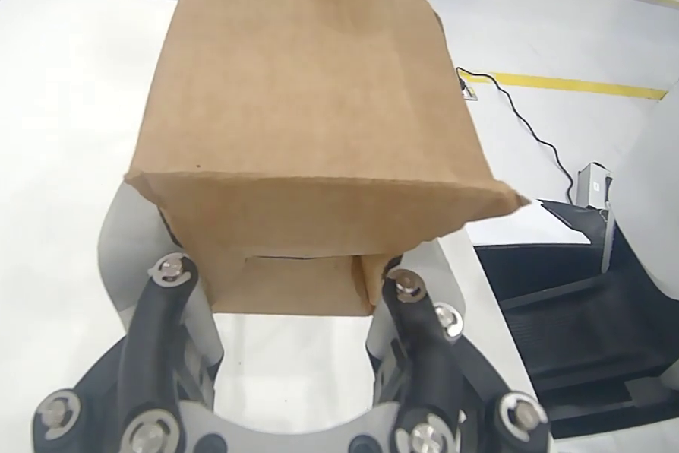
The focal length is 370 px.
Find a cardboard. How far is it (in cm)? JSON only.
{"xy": [308, 140], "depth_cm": 7.3}
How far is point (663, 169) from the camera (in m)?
0.331
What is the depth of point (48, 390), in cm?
22.7
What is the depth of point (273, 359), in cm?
26.1
